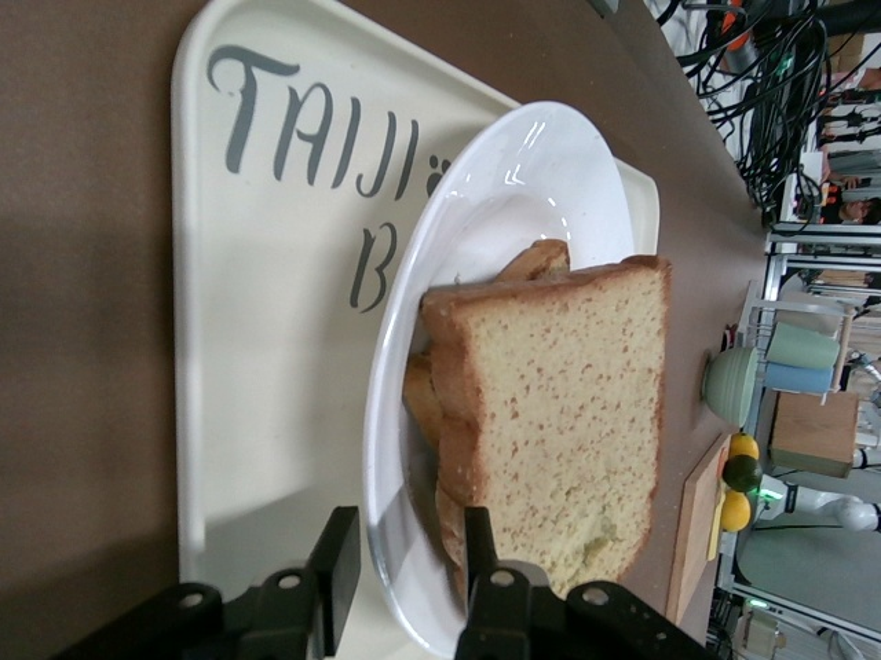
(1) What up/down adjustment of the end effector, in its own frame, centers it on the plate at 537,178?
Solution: 12.3 cm up
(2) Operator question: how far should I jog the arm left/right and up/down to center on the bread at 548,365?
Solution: 4.6 cm right / 5.1 cm up
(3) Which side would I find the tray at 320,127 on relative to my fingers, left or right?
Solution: Left
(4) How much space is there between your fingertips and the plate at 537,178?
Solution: 14.8 cm
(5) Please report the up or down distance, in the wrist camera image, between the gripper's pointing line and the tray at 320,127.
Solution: 12.4 cm up
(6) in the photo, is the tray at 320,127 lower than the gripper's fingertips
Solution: No
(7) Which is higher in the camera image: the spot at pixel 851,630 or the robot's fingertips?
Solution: The robot's fingertips
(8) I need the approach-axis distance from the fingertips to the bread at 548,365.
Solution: 2.2 cm
